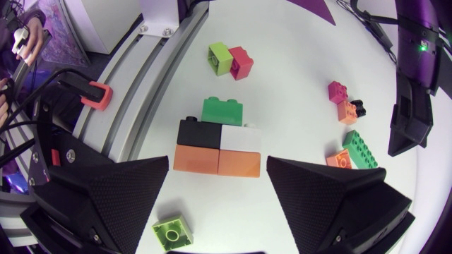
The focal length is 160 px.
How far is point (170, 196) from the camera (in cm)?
15.4
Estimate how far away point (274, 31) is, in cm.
26.2
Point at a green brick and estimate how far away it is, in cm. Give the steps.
Position in the image: (222, 112)
Opposite edges: (203, 108), (242, 113)
Size in pixels = sqrt((242 - 203)^2 + (113 - 108)^2) = 39 px
True size: about 3.1 cm
Depth = focal length * true size / size in pixels = 160 * 3.1 / 39 = 12.7 cm
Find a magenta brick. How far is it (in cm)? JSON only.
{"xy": [336, 89], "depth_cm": 20.8}
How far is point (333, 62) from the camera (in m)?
0.260
